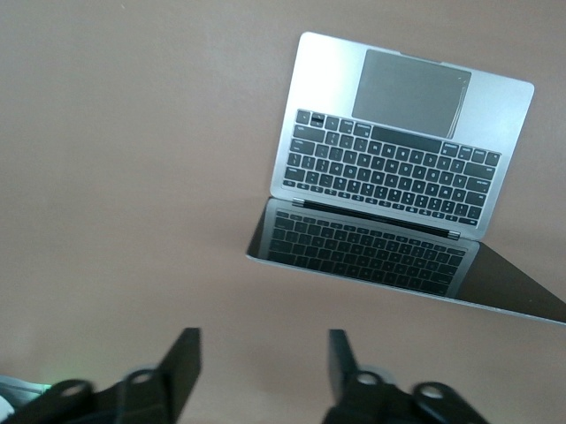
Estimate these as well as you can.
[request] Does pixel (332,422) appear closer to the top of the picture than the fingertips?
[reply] No.
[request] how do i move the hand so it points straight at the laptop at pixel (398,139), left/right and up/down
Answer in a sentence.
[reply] Correction is 15.6 centimeters right and 13.7 centimeters up.
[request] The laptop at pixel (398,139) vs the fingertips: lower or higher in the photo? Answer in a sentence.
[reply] In the photo, the laptop at pixel (398,139) appears higher than the fingertips.
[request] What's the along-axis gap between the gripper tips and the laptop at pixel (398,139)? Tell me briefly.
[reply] Roughly 29.3 centimeters ahead of the tips.
